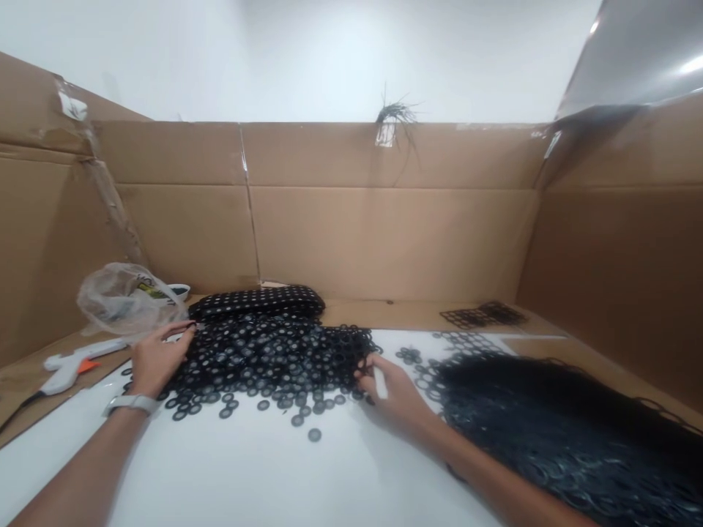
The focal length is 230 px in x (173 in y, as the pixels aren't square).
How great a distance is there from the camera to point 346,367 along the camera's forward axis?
45.3cm

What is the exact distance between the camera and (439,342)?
1.916 feet

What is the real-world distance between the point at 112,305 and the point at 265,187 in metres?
0.538

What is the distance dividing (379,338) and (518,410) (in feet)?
0.899

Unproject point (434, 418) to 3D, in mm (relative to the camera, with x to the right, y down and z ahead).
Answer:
(104, 264, 311)

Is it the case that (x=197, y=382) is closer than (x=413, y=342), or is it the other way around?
(x=197, y=382)

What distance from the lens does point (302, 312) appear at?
2.034 feet

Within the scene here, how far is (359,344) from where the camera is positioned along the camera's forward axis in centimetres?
50.6

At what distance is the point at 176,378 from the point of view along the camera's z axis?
0.387m

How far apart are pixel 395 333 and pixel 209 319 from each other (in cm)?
46.9

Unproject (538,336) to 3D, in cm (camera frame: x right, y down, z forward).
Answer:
(46.1, 24.6, 63.7)

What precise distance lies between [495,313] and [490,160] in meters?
0.554

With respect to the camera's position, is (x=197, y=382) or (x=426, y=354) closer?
(x=197, y=382)

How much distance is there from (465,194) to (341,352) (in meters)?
0.591

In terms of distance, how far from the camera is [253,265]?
0.695 meters

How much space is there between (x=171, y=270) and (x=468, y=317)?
95.0 centimetres

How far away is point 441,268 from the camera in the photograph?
2.424ft

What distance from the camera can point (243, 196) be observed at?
1.934ft

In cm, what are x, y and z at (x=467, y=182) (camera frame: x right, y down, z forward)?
(28.2, -26.8, 61.5)

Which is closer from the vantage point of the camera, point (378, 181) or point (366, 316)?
point (378, 181)

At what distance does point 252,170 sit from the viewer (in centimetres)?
55.7
